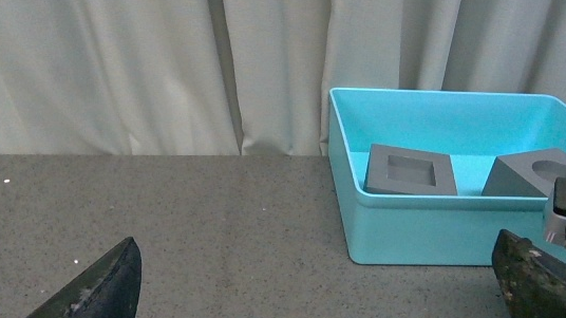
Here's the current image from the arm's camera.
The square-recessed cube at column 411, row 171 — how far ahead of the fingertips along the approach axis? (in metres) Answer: 0.33m.
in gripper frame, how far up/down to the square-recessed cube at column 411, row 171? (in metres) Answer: 0.17m down.
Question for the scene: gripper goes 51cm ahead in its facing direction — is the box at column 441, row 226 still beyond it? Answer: Nope.
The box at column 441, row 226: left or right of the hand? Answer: Right.
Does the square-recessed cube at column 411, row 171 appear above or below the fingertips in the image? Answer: Above.
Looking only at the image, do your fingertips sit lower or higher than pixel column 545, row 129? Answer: Lower.
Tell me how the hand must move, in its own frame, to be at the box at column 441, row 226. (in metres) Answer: 0.16m right, 0.19m down and 0.25m forward.
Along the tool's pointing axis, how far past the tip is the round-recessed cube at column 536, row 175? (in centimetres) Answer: 31cm.
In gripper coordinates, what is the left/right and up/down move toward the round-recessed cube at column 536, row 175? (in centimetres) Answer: 28cm right and 17cm down.
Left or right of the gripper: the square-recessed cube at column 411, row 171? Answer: Right.
